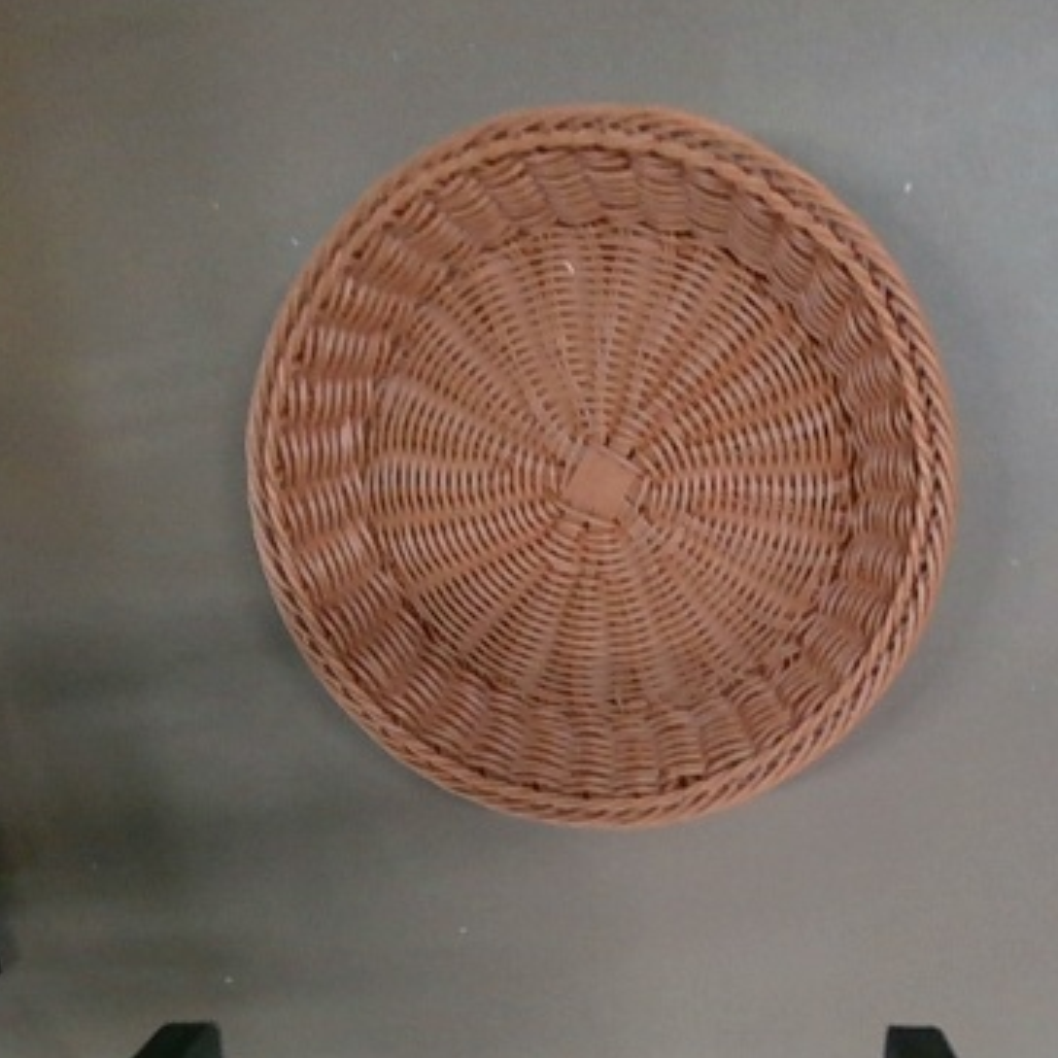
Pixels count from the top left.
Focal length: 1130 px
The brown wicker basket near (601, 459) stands 6 centimetres high.
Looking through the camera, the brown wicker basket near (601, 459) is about 50 centimetres away.
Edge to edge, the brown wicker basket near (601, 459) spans 29 centimetres.
